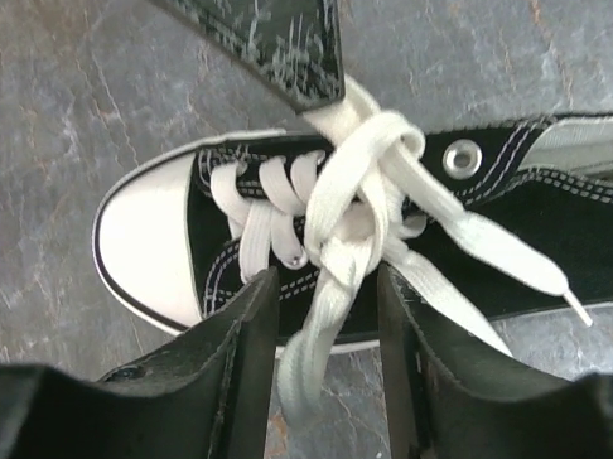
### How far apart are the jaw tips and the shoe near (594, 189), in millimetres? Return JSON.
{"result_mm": 82}

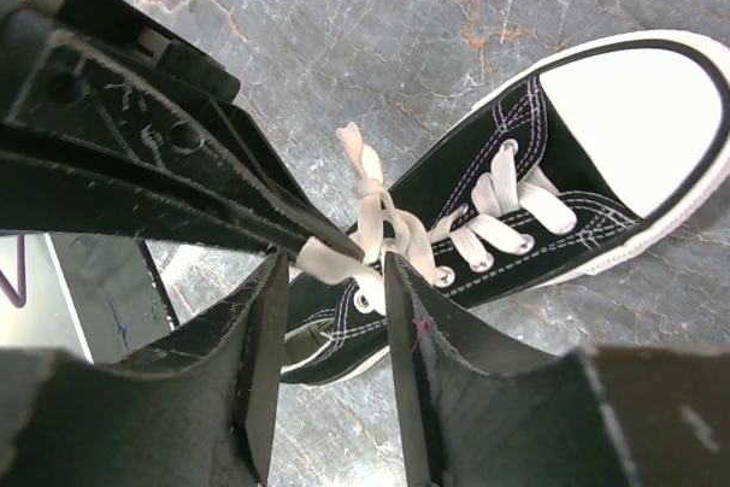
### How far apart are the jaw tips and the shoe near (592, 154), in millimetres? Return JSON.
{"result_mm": 104}

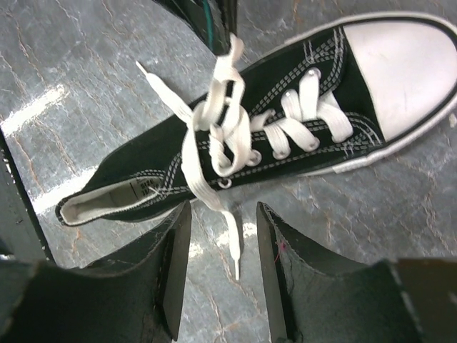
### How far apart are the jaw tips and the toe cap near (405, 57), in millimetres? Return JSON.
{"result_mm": 125}

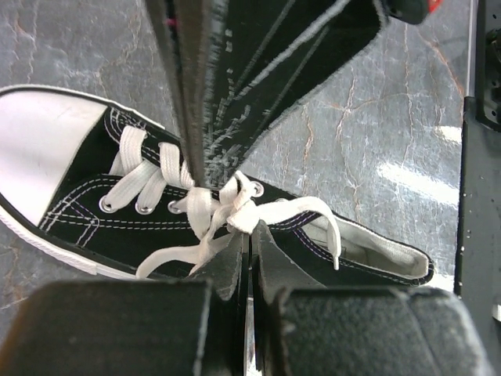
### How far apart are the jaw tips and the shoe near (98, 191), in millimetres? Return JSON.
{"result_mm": 77}

